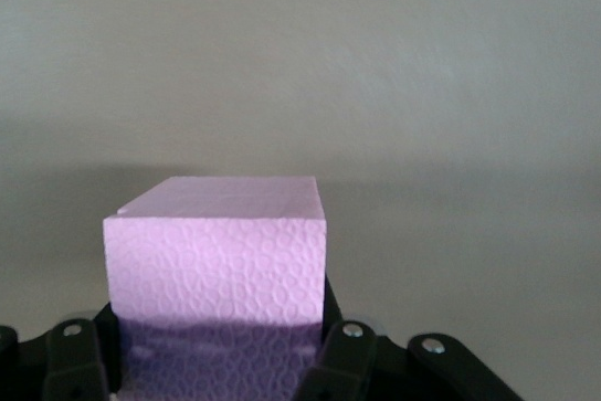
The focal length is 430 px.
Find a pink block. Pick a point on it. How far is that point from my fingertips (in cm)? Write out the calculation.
Where the fingertips would meet: pixel (230, 302), depth ≈ 16.4 cm
Pink block: pixel (215, 260), depth ≈ 11.4 cm
Forward = object depth − fingertip depth = 11.4 − 16.4 = -5.0 cm
Right of the fingertips ≈ -0.1 cm
Down from the fingertips ≈ -3.0 cm
Straight-line distance = √(forward² + right² + down²) = √((-5.0)² + (-0.1)² + (-3.0)²) = 5.8 cm
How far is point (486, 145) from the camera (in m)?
0.306
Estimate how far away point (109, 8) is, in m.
0.264
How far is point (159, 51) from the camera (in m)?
0.270
